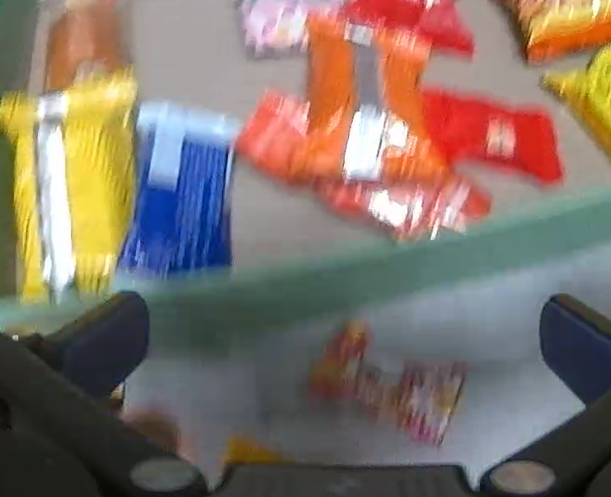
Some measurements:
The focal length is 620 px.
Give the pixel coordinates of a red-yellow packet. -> (391,381)
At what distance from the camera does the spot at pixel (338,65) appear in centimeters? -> 28.6 cm
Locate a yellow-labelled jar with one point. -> I don't see the yellow-labelled jar anywhere in the frame.
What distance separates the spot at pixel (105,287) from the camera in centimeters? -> 24.1 cm
